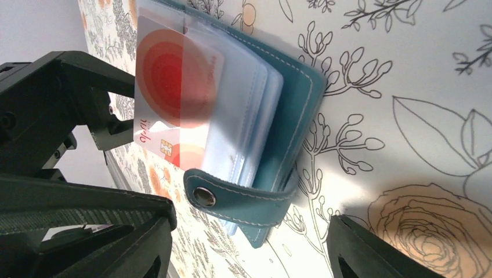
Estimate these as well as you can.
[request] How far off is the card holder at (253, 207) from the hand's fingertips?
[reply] 9 mm
